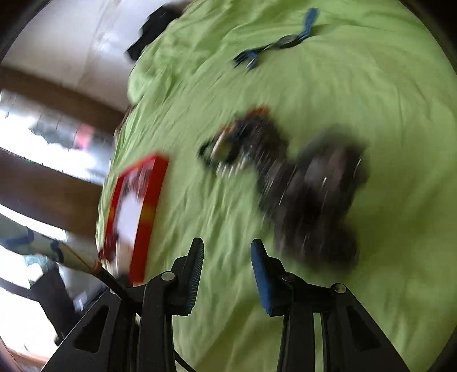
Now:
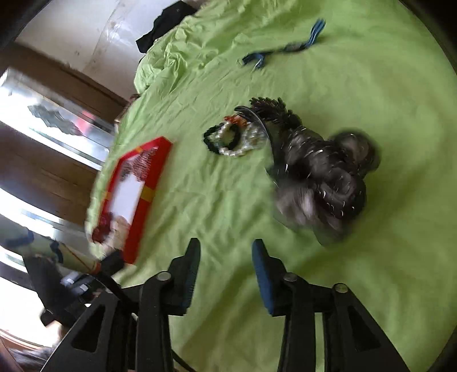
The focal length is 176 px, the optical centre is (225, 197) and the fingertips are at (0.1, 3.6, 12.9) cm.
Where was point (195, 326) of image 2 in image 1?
[203, 351]
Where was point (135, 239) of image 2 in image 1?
[141, 262]
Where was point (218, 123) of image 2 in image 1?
[213, 133]
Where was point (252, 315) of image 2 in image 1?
[256, 345]
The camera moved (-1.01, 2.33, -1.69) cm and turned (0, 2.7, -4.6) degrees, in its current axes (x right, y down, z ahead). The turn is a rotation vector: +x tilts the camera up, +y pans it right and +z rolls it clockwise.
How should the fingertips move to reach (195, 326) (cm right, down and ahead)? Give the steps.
Same point in image 1: (203, 351)
Lens distortion: too large to triangulate
Depth by eye ≈ 16.2 cm
Right of the camera ≈ -3.5 cm
Down from the camera ≈ 15.1 cm
From the fingertips = (right, down, depth) − fingertips = (-3.5, 15.1, 16.2) − (0.1, 3.6, 12.9) = (-3.6, 11.5, 3.3) cm
Would the fingertips close on that exact spot? no
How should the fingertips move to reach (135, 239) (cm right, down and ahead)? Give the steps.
Same point in image 1: (141, 262)
Lens distortion: too large to triangulate
Depth by eye ≈ 28.3 cm
Right of the camera ≈ -16.4 cm
Down from the camera ≈ 7.7 cm
From the fingertips = (right, down, depth) − fingertips = (-16.4, 7.7, 28.3) − (0.1, 3.6, 12.9) = (-16.5, 4.1, 15.4) cm
Would the fingertips close on that exact spot? no
